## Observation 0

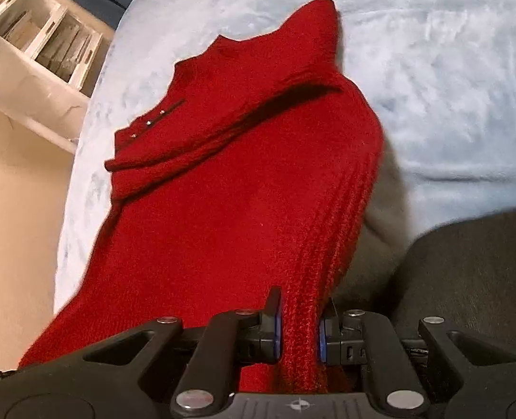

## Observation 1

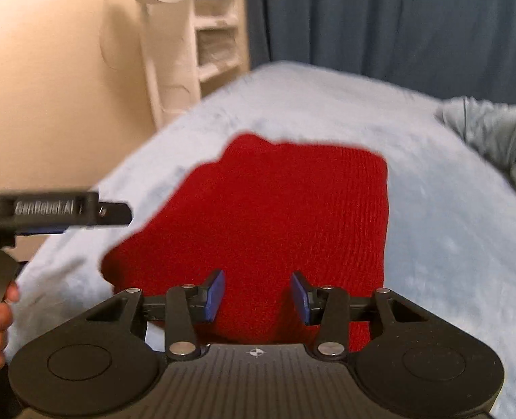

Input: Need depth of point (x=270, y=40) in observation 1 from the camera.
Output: Around 112.4 cm.
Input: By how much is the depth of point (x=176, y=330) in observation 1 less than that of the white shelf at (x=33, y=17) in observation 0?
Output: 110.6 cm.
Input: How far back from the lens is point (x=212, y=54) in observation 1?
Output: Around 102.1 cm.
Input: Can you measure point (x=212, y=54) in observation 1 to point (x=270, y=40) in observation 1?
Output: Around 33.5 cm.
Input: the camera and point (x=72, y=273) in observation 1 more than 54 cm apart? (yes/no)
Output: No.
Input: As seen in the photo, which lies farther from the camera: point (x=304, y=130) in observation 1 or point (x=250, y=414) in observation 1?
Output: Point (x=304, y=130) in observation 1.
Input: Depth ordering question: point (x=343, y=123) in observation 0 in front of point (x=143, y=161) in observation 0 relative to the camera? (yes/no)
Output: Yes.
